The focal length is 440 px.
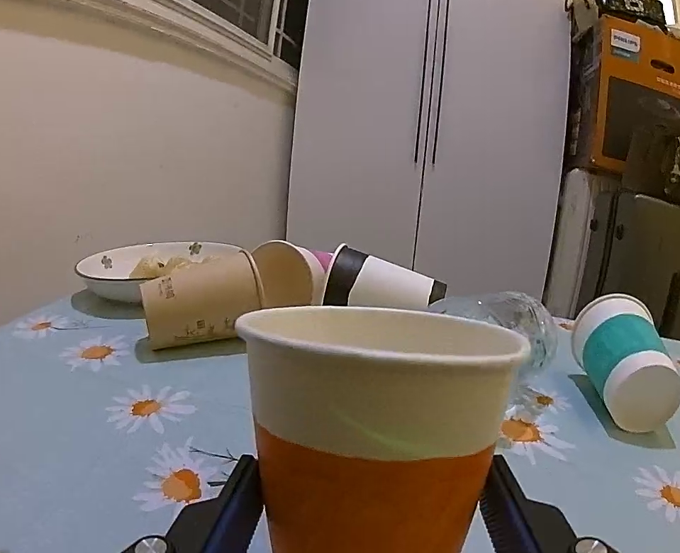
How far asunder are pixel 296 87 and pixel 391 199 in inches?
23.60

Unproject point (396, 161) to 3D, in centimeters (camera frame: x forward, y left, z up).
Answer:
(156.6, -20.2, 43.0)

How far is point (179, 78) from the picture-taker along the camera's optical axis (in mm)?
964

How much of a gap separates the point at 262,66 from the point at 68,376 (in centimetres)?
133.2

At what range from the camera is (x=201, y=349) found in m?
0.318

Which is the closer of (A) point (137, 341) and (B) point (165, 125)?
(A) point (137, 341)

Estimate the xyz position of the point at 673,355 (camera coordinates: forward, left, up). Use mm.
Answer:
(377, -372, -70)

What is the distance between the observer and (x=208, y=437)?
0.680 ft

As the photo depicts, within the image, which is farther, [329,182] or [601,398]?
[329,182]

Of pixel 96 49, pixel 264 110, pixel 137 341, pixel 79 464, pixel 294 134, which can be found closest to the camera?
pixel 79 464

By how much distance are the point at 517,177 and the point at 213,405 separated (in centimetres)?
148.1

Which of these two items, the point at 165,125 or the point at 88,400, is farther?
the point at 165,125

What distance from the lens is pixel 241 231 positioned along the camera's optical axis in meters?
1.435

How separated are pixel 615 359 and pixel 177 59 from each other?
108.5 centimetres

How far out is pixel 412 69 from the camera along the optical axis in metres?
1.482

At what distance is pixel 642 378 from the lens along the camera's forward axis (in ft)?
0.704

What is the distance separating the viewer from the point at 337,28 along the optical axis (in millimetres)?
1515

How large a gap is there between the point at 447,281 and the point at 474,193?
345mm

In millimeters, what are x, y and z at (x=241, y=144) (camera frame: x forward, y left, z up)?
(1342, 317, 434)

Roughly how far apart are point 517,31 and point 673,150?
2.512 feet

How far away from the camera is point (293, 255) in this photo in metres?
0.348

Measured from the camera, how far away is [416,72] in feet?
4.857

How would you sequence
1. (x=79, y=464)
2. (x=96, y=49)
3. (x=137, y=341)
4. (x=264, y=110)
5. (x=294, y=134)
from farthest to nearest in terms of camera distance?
(x=294, y=134) → (x=264, y=110) → (x=96, y=49) → (x=137, y=341) → (x=79, y=464)
